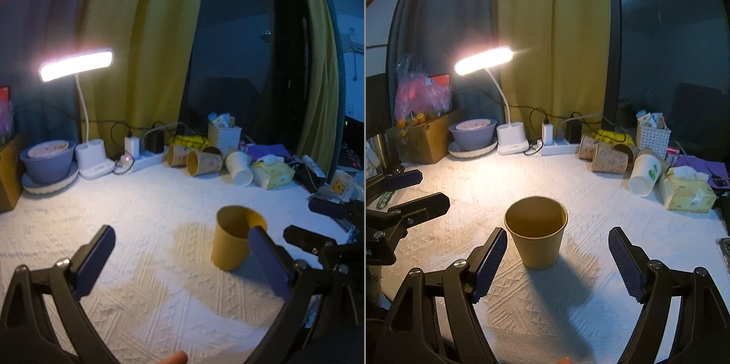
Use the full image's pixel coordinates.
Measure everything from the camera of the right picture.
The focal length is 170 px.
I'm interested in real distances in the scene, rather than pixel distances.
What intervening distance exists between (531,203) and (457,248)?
144mm

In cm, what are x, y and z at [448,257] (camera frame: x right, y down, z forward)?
(-15.0, 11.0, 20.8)

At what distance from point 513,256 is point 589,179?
24.8cm

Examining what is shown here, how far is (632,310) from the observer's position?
14.3 cm

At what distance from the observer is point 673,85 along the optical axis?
50.9cm

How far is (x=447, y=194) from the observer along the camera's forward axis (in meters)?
0.334

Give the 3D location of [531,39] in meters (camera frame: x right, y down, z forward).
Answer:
(-0.058, -0.441, 0.393)

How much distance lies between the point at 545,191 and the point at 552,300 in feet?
0.721

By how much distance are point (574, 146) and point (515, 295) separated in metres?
0.438

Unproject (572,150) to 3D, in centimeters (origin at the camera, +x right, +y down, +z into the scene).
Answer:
(7.2, -9.5, 51.5)

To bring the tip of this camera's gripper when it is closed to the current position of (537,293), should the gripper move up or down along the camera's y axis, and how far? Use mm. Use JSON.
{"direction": "down", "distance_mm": 94}

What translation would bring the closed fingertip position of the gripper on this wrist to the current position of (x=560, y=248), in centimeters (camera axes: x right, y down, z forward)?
(0.8, 5.6, 10.3)

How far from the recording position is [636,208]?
0.973 feet

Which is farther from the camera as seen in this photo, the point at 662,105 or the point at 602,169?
the point at 662,105

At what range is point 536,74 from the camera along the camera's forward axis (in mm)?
467

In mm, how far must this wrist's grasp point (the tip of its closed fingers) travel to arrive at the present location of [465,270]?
78

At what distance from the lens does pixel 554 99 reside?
0.500 meters

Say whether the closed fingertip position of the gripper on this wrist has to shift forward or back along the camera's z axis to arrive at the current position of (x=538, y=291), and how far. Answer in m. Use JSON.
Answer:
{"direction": "forward", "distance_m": 0.047}

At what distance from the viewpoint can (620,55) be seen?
0.438m

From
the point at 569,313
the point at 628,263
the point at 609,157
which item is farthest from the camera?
the point at 609,157

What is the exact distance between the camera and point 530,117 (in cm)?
53.4

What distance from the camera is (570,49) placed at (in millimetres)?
412

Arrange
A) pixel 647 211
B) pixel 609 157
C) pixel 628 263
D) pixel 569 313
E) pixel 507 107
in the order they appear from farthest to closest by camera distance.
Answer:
pixel 507 107 > pixel 609 157 > pixel 647 211 > pixel 569 313 > pixel 628 263

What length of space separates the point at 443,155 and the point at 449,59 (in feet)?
1.228

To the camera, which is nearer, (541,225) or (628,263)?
(628,263)

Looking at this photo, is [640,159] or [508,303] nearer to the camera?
[508,303]

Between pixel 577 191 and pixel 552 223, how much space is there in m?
0.166
